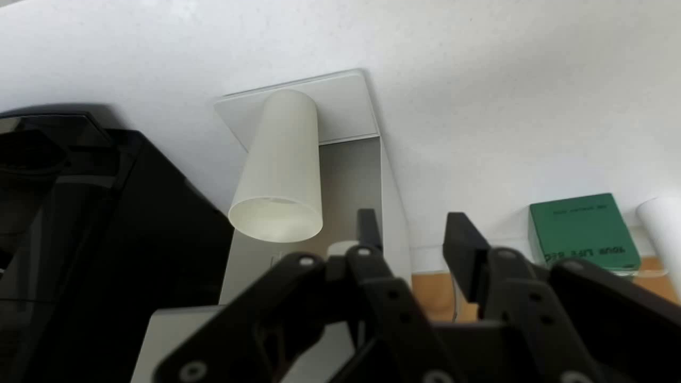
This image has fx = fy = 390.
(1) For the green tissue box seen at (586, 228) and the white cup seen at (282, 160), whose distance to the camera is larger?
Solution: The green tissue box is further away.
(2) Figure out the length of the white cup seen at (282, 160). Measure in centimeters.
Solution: I'd say 16.3 cm.
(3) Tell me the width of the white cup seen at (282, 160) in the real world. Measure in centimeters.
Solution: About 7.4 cm.
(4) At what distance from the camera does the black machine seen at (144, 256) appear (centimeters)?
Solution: Depth: 49.5 cm.
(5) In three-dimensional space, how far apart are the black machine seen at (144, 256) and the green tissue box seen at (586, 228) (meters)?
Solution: 0.612 m
